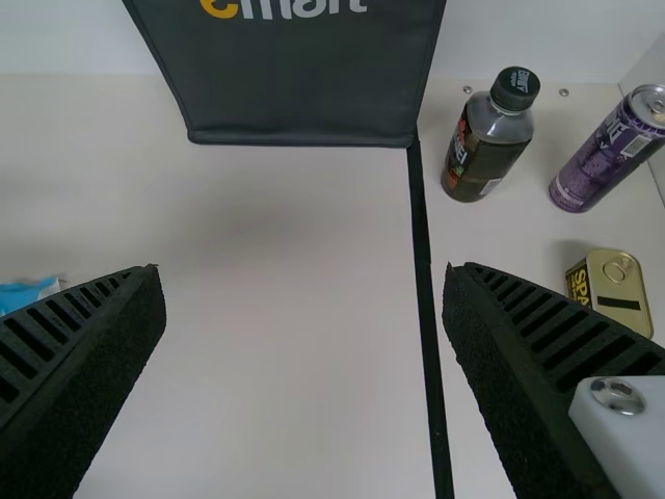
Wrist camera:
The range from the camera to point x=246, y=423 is 40.1 centimetres.
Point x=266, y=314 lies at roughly 44.7 centimetres from the camera.
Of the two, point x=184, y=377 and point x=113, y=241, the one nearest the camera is point x=184, y=377.
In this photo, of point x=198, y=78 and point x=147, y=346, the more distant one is point x=198, y=78.
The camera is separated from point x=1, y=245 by 47.5 centimetres.
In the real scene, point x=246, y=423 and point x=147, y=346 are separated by 33.5 centimetres, point to point.
